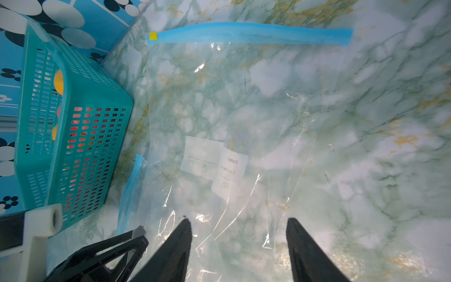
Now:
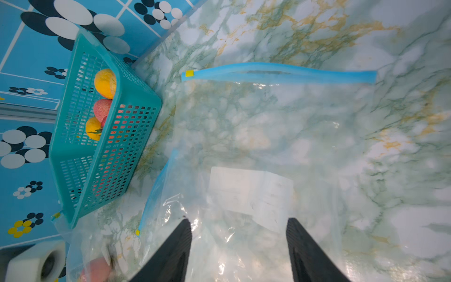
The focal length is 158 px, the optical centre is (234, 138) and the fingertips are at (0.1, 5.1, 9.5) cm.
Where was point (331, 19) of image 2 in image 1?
out of view
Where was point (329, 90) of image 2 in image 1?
[322, 73]
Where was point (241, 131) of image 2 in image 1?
[220, 131]
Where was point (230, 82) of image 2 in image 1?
[205, 73]
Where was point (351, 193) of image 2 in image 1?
[354, 203]
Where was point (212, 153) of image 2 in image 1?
[190, 158]
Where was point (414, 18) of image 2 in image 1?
out of view
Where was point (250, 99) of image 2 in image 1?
[228, 92]
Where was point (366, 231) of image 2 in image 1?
[375, 250]
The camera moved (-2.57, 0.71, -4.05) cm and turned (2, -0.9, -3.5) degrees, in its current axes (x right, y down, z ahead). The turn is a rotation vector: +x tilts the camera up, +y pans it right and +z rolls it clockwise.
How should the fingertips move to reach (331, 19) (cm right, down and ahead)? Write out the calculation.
Same point in image 1: out of view, so can't triangulate
Estimated depth ≈ 19.3 cm
Right of the camera ≈ 11.9 cm
Down from the camera ≈ -13.6 cm
Offset = (right, down, depth) − fingertips = (11.9, -13.6, 19.3) − (0.1, 5.1, 9.5) = (11.8, -18.7, 9.8) cm
Would closing now pinch that exact spot? no
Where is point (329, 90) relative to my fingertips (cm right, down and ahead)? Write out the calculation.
Same point in image 1: (322, 73)
Lens distortion: small
Without the rotation = (322, 73) rotated by (-2, 0.9, 3.5) degrees = (328, 84)
Parallax in y = 84 − 90 = -6 px, too small to triangulate
Estimated depth ≈ 19.1 cm
Right of the camera ≈ 11.5 cm
Down from the camera ≈ -5.3 cm
Offset = (right, down, depth) − fingertips = (11.5, -5.3, 19.1) − (0.1, 5.1, 9.5) = (11.4, -10.4, 9.6) cm
Would closing now pinch that exact spot? no
